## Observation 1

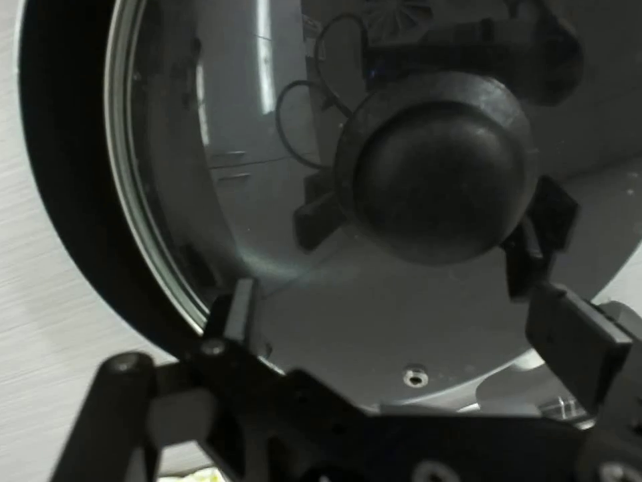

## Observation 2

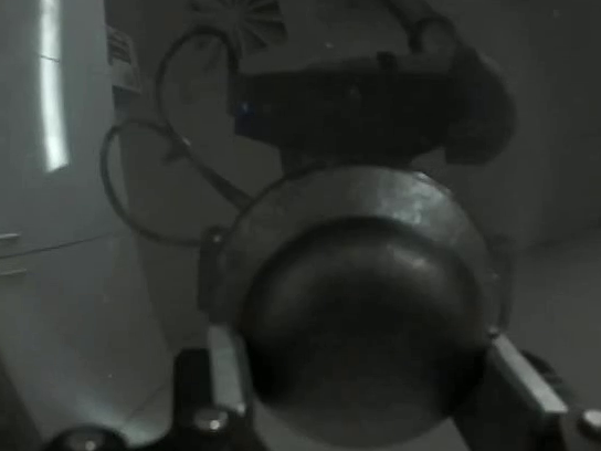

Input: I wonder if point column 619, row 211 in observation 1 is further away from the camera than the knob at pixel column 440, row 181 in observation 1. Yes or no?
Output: yes
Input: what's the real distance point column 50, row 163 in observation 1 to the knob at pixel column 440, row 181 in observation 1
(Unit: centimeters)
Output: approx. 13.9 centimeters
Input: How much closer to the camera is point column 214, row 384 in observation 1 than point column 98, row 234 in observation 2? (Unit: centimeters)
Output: 9.9 centimeters
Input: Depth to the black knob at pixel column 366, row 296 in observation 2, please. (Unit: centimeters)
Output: approx. 14.7 centimeters
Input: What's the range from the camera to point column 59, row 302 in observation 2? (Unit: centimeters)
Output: approx. 20.7 centimeters
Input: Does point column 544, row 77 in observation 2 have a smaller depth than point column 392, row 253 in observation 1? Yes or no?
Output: no
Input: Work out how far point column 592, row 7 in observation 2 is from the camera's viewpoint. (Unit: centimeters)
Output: approx. 19.6 centimeters
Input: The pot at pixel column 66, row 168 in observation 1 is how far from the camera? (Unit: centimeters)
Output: approx. 18.1 centimeters
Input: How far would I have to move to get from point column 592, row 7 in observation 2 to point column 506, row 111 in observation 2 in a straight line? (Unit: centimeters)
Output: approx. 2.8 centimeters
